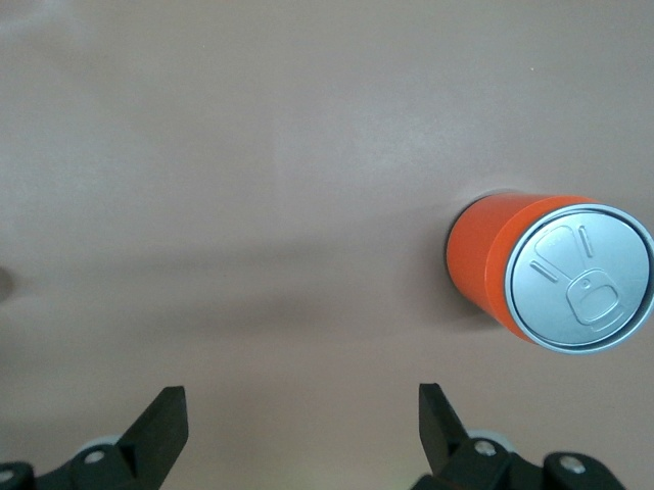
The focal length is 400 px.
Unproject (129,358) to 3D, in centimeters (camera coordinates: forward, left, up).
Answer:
(66.5, 33.9, -19.0)

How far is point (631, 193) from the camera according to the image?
0.595 meters

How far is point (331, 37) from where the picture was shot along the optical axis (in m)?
0.573

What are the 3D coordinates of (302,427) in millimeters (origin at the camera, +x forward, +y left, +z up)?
(677, 46, -311)

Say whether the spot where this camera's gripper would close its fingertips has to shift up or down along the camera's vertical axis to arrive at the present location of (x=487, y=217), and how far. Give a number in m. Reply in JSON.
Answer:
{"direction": "up", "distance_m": 0.097}

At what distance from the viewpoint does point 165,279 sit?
2.101ft

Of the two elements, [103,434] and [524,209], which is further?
[103,434]

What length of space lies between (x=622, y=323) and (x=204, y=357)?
1.927 ft

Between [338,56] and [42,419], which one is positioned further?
[42,419]

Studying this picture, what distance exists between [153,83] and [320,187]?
11.61 inches

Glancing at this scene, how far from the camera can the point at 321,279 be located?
63.3 cm

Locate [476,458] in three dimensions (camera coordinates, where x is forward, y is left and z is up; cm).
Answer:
(10.3, -3.9, -5.6)

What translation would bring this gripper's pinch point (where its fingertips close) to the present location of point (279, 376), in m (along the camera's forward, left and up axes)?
(0.499, 0.073, -0.158)

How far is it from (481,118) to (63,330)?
2.476 feet

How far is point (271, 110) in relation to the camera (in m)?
0.592

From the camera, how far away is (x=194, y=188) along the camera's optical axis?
615mm

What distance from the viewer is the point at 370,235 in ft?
2.030

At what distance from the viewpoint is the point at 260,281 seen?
2.088ft

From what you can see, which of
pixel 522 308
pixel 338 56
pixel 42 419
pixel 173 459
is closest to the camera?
pixel 173 459

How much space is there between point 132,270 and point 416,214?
464 millimetres

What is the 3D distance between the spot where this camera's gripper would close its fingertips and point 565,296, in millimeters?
368

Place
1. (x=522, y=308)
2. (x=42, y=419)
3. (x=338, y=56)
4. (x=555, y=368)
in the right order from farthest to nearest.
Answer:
1. (x=42, y=419)
2. (x=555, y=368)
3. (x=338, y=56)
4. (x=522, y=308)

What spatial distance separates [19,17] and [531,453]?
3.496 feet

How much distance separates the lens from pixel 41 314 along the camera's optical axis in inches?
25.83

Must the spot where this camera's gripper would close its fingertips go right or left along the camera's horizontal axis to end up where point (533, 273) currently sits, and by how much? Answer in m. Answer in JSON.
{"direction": "right", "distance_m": 0.228}

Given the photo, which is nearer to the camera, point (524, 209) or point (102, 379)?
point (524, 209)

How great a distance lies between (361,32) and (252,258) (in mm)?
376
